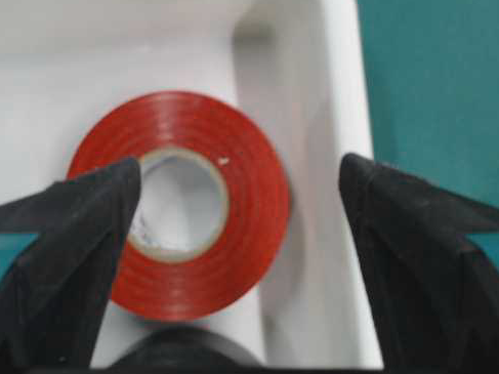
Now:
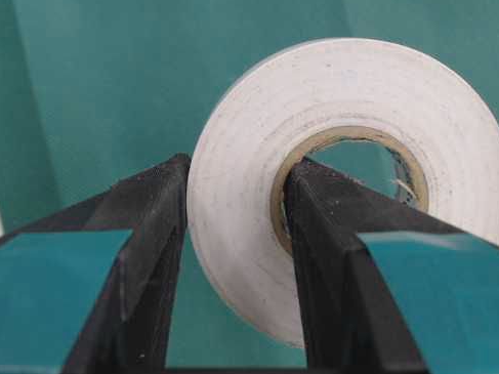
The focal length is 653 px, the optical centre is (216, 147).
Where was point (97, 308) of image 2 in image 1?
on the gripper
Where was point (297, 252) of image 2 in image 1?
on the gripper
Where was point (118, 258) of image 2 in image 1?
on the gripper
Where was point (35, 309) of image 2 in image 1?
on the gripper
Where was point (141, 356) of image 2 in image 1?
on the gripper
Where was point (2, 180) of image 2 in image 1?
out of view
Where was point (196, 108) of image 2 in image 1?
out of view
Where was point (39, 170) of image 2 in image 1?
out of view
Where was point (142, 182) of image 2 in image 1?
on the gripper
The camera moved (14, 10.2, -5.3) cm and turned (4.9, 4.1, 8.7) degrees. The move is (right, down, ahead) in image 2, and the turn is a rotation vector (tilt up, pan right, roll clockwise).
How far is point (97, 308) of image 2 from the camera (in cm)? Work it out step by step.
Same point in image 1: it moves with the camera, so can't triangulate
Depth by eye ≈ 8.4 cm
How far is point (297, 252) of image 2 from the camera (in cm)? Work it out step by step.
Same point in image 1: it moves with the camera, so can't triangulate
Depth by eye ≈ 13.7 cm
